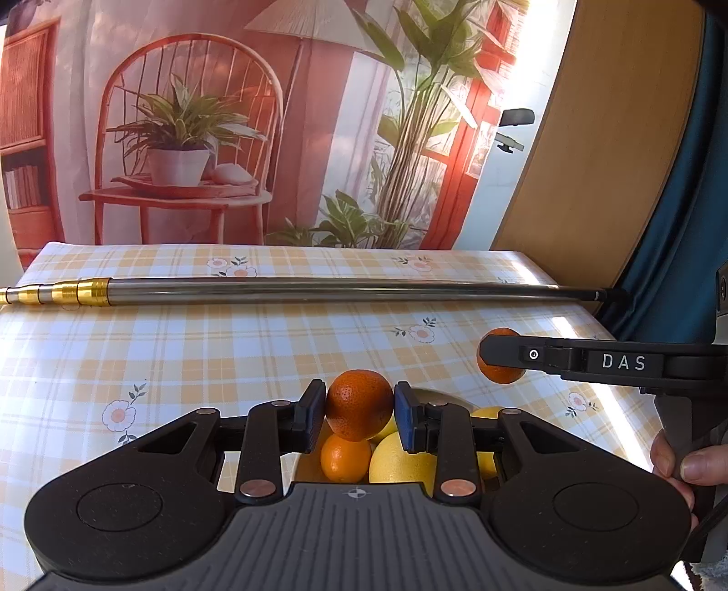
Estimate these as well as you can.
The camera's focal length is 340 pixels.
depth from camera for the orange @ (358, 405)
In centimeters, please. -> It's about 13.6 cm away.
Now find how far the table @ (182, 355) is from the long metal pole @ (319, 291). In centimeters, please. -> That's roughly 16.3 cm.
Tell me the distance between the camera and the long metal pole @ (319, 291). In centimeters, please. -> 37.6 cm or so.
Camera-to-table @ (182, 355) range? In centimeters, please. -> It's about 28.2 cm away.
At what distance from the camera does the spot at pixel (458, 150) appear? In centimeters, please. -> Roughly 73.1 cm from the viewpoint.
